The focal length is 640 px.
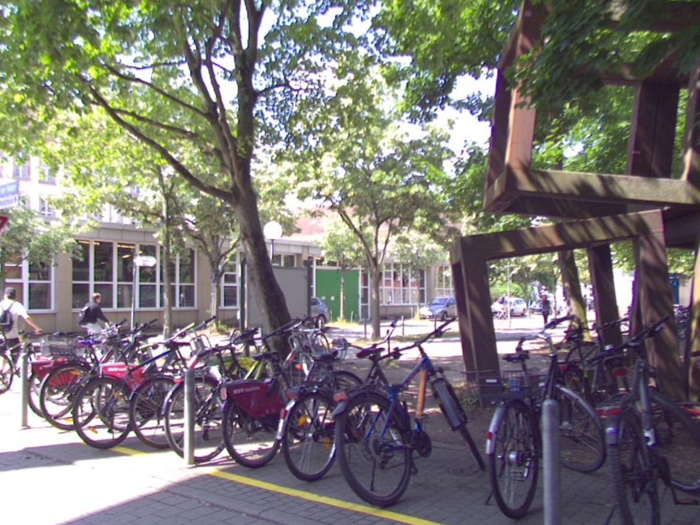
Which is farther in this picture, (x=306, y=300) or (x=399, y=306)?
(x=399, y=306)

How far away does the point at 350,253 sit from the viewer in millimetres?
35727

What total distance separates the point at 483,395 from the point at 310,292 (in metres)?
6.18

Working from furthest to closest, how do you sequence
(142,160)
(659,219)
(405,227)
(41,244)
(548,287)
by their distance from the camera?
(548,287)
(405,227)
(41,244)
(142,160)
(659,219)

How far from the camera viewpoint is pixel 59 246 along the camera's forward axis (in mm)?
21815

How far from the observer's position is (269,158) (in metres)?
13.3

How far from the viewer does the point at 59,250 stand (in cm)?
2149

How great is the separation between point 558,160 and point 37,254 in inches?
653

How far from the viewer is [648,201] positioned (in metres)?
7.37

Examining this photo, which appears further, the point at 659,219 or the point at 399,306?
the point at 399,306

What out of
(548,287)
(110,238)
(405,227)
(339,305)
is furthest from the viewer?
(548,287)

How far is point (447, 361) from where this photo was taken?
16.4 metres

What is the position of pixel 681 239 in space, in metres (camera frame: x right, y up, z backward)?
(3.93, 0.27, -7.99)

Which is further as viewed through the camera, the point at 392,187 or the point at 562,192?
the point at 392,187

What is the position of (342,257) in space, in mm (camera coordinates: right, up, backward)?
(-452, 252, -34321)

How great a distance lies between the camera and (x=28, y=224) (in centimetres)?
2117

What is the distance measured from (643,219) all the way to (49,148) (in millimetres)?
10638

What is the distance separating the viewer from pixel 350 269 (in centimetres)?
3606

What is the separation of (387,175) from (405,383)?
13095mm

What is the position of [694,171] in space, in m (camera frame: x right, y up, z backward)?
(3.74, 0.95, -7.36)

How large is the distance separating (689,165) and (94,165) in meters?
12.5

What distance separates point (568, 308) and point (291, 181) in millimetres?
9540

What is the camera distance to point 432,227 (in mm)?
21083
